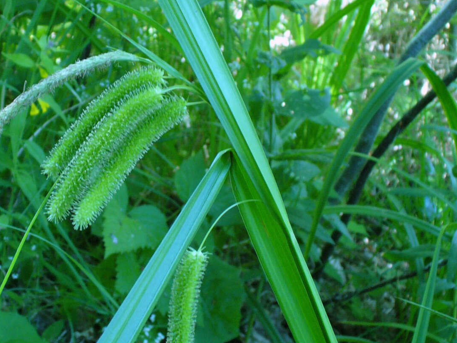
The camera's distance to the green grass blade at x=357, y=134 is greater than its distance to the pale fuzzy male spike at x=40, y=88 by 150 millimeters.
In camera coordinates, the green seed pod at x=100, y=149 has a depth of 257 millimeters.
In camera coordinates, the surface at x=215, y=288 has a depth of 486 millimeters.
